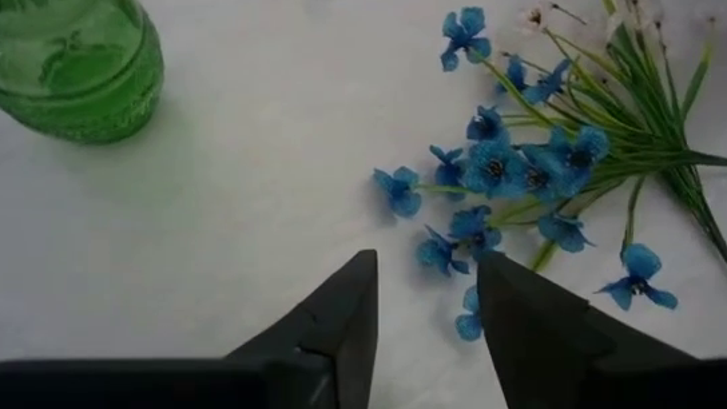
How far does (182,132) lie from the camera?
0.246 meters

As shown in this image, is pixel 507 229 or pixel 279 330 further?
pixel 507 229

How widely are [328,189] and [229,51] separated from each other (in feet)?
0.352

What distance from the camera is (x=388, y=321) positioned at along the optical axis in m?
0.231

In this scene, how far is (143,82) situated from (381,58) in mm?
149

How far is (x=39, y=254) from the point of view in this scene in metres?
0.212

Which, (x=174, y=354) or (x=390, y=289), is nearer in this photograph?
(x=174, y=354)

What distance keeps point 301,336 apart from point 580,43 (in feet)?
1.168

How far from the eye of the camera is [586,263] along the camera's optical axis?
0.868ft

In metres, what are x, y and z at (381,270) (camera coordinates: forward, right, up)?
(0.240, 0.010, -0.036)

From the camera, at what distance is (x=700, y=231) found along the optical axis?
0.290 metres

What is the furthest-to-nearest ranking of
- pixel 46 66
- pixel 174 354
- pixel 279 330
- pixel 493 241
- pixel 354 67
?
pixel 354 67, pixel 493 241, pixel 174 354, pixel 46 66, pixel 279 330

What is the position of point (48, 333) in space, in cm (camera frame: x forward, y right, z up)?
(20.2, -14.0, -5.8)

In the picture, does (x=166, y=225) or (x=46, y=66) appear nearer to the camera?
(x=46, y=66)

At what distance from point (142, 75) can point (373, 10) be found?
0.550 feet

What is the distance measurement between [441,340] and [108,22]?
21.4cm

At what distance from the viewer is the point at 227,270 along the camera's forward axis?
225 millimetres

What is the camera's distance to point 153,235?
22.4 cm

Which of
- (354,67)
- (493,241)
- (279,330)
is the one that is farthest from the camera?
(354,67)

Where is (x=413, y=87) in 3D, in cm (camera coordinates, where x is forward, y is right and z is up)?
(28.6, 3.4, 7.8)

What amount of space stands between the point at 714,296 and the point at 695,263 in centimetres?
2.3

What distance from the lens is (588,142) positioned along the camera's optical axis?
188 mm

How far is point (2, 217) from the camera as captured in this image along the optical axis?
0.215 meters
